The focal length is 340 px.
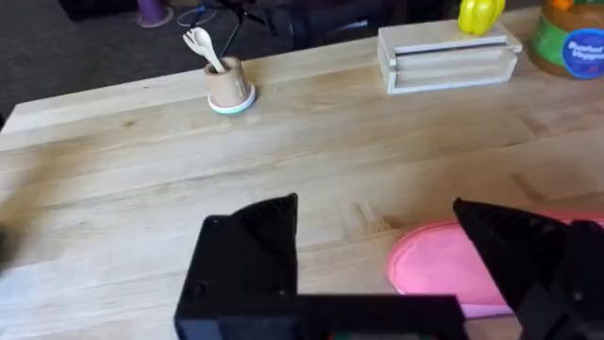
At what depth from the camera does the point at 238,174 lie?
1.529 feet

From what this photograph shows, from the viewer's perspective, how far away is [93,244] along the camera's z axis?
1.437 ft

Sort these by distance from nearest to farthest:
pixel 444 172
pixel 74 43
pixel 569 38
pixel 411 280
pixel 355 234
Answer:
1. pixel 411 280
2. pixel 355 234
3. pixel 444 172
4. pixel 569 38
5. pixel 74 43

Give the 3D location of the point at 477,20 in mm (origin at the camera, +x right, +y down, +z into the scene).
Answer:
(253, -218, 490)

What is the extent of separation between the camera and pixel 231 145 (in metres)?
0.50

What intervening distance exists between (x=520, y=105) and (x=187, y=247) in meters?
0.47

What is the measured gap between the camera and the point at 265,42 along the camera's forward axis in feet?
6.77

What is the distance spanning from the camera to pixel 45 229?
0.46 metres

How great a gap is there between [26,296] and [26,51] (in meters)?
3.00

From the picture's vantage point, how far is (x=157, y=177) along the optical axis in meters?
0.48

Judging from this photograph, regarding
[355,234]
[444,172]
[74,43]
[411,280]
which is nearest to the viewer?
[411,280]

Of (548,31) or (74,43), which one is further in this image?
(74,43)

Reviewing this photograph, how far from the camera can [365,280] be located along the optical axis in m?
0.36

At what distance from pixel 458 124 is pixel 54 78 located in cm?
272.4

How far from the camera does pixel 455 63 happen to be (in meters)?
0.52

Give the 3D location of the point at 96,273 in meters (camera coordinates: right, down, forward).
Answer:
(-0.245, 0.120, 0.415)

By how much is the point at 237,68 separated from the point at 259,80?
0.225 feet

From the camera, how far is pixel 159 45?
2.42 m

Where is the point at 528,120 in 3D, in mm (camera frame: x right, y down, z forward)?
(297, -69, 446)

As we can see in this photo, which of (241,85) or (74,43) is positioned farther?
(74,43)

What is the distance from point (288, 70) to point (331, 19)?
79.2 cm

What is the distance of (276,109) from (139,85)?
27.1 centimetres

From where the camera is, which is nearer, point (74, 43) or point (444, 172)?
point (444, 172)
